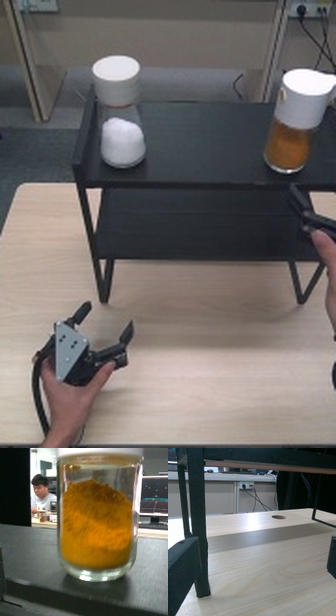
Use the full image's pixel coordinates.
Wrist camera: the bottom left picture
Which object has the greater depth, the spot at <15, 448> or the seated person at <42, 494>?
seated person at <42, 494>

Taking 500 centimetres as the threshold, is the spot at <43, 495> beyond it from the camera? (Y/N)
N

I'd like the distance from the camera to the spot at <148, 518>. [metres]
1.783

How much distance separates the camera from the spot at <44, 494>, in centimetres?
218.1

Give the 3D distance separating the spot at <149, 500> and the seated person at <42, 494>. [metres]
1.066

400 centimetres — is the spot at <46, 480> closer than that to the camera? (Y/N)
Y

